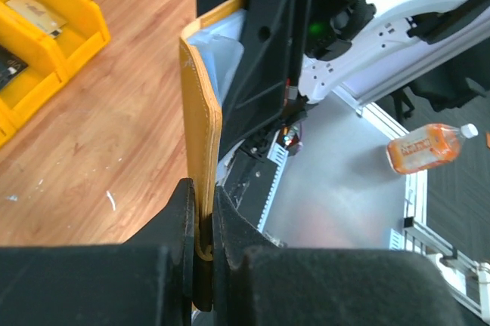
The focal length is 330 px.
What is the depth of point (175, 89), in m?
0.66
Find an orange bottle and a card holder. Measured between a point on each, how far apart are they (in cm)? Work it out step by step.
Orange bottle: pixel (427, 148), depth: about 80.4 cm
Card holder: pixel (196, 73), depth: about 11.5 cm
Offset across the image: about 55.1 cm
Depth offset = 80.4 - 11.5 = 68.9 cm
Straight-line distance = sqrt(offset across the image^2 + depth offset^2) = sqrt(55.1^2 + 68.9^2) = 88.2 cm
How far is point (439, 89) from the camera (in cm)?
206.8
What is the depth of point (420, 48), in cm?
76.9
